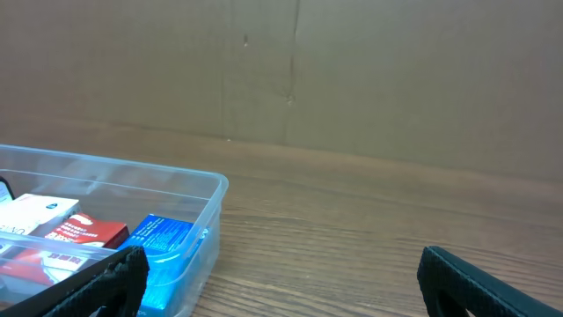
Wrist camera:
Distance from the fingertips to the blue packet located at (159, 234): 257mm.
